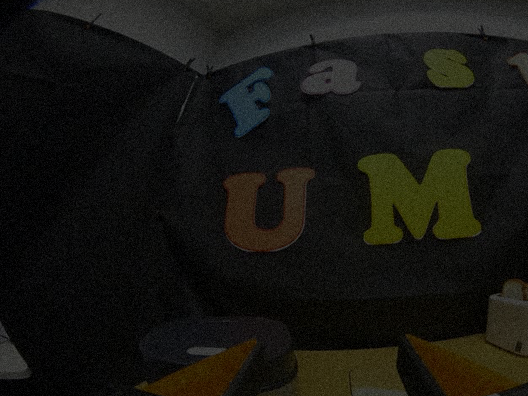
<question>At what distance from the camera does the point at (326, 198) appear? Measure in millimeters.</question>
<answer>about 769 mm</answer>
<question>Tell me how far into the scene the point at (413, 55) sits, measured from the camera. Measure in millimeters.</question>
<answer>about 769 mm</answer>
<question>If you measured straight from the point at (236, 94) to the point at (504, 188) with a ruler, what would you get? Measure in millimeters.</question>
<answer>about 1066 mm</answer>
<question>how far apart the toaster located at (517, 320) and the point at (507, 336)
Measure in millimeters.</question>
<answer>about 62 mm</answer>
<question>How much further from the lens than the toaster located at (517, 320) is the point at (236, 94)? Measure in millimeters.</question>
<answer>about 783 mm</answer>
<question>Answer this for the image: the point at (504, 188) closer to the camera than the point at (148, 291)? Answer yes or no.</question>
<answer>yes</answer>
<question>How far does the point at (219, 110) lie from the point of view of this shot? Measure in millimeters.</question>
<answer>about 1111 mm</answer>
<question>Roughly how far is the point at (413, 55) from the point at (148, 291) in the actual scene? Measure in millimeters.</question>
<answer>about 1367 mm</answer>
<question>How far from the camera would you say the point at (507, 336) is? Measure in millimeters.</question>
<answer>about 325 mm</answer>
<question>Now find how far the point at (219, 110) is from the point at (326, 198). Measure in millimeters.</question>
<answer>about 674 mm</answer>
